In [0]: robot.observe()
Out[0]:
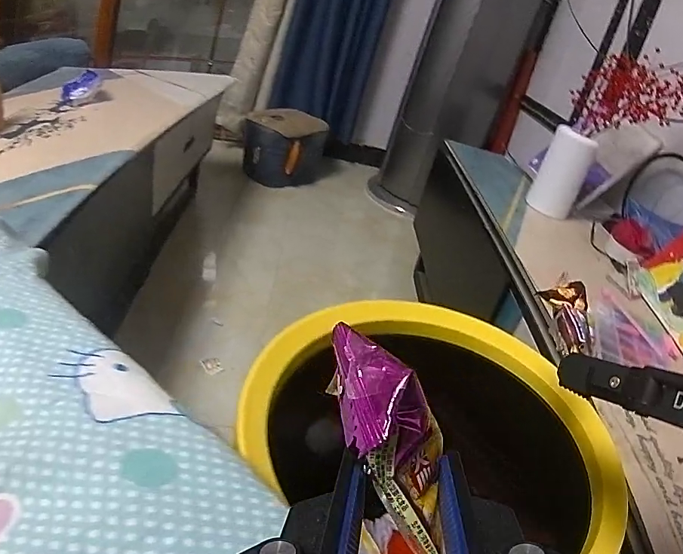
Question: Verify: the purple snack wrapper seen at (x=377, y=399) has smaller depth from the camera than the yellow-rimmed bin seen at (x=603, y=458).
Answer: Yes.

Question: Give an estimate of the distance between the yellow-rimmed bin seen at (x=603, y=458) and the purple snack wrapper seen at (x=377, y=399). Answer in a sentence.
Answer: The purple snack wrapper seen at (x=377, y=399) lies at a distance from the yellow-rimmed bin seen at (x=603, y=458) of about 26.3 cm.

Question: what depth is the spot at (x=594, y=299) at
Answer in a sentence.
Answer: In camera coordinates, the spot at (x=594, y=299) has a depth of 64.5 cm.

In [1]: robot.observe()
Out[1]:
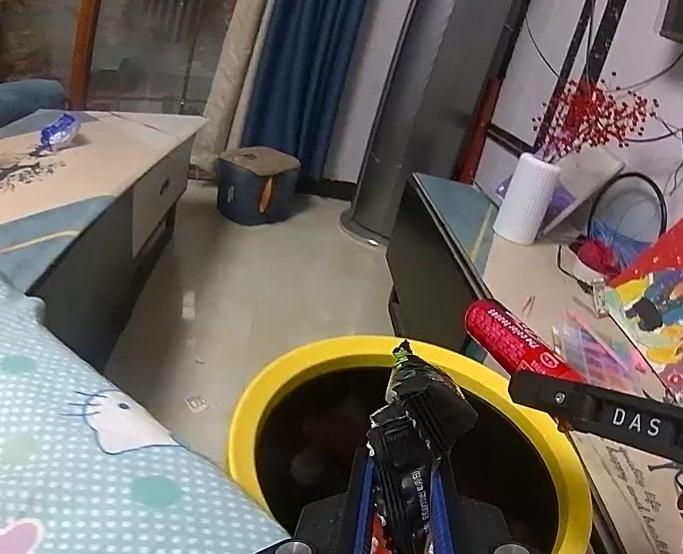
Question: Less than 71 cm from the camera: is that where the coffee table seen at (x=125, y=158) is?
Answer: No.

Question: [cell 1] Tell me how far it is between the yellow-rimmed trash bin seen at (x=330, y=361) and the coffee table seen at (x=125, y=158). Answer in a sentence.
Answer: Taking depth into account, the yellow-rimmed trash bin seen at (x=330, y=361) and the coffee table seen at (x=125, y=158) are 88.8 cm apart.

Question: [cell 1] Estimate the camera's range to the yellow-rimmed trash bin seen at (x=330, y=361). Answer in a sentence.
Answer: The camera's distance to the yellow-rimmed trash bin seen at (x=330, y=361) comes out to 37.9 cm.

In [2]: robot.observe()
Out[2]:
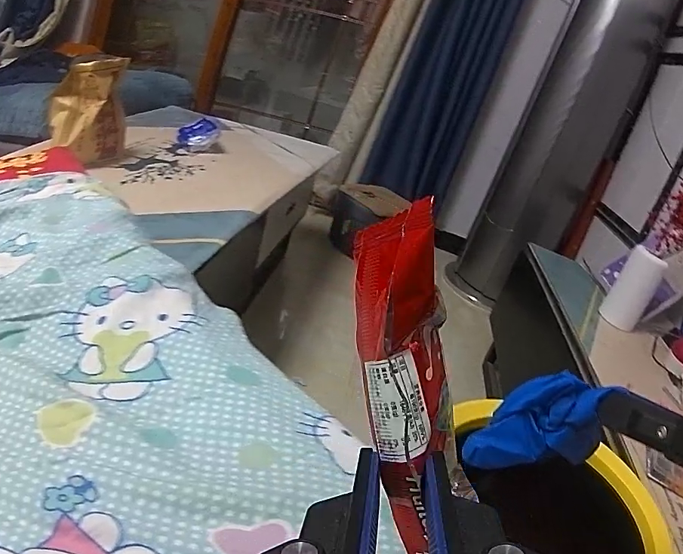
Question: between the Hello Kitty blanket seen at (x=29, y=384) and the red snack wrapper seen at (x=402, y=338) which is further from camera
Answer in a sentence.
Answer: Ranking the Hello Kitty blanket seen at (x=29, y=384) and the red snack wrapper seen at (x=402, y=338) by depth, the farther comes out as the Hello Kitty blanket.

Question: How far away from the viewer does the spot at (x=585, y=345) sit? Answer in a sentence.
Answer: The range from the camera to the spot at (x=585, y=345) is 79.4 cm.

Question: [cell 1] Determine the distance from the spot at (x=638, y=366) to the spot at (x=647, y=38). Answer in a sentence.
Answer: Taking depth into account, the spot at (x=638, y=366) and the spot at (x=647, y=38) are 86.4 cm apart.

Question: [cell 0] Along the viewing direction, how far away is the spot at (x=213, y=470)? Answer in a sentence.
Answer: The distance from the camera to the spot at (x=213, y=470) is 17.1 cm.

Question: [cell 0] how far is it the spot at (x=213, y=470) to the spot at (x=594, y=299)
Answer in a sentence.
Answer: A string stretched from the spot at (x=213, y=470) to the spot at (x=594, y=299) would measure 65.1 cm.

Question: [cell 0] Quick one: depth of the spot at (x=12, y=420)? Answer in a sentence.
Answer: The depth of the spot at (x=12, y=420) is 15.2 cm.

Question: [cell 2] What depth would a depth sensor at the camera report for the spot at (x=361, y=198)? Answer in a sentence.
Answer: From the lens, the spot at (x=361, y=198) is about 180.7 cm away.

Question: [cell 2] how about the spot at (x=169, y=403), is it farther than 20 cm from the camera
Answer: Yes.

